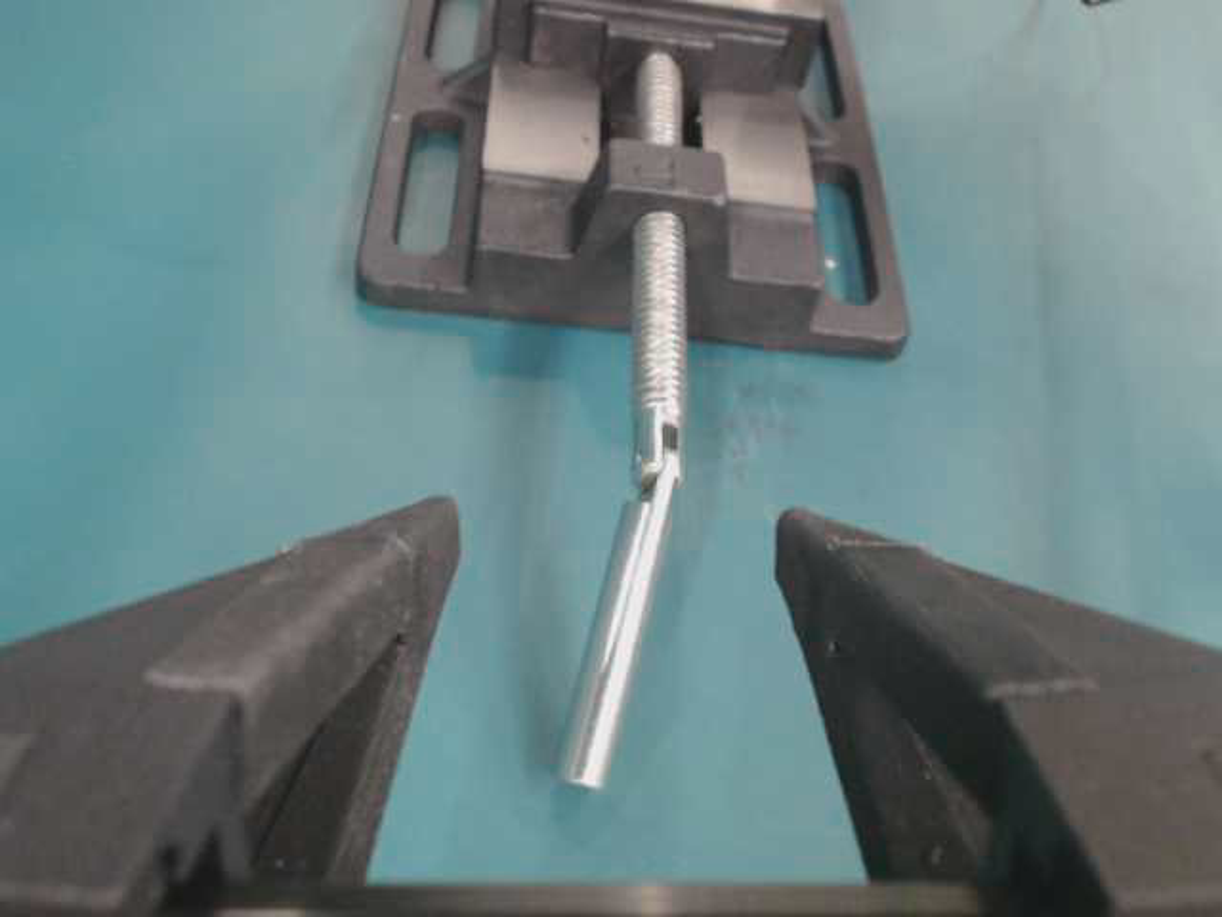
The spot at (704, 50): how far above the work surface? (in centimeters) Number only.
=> 4.5
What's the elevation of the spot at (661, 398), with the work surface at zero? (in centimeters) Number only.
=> 4.9
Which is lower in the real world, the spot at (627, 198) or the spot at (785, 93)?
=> spot at (785, 93)
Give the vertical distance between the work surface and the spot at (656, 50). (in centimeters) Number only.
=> 4.4
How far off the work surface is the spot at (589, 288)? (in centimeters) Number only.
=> 1.8
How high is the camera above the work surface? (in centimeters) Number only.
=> 26.7
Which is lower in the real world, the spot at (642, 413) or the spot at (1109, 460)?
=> spot at (1109, 460)
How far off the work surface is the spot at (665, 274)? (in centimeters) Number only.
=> 4.8
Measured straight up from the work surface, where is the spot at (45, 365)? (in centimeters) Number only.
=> 0.0
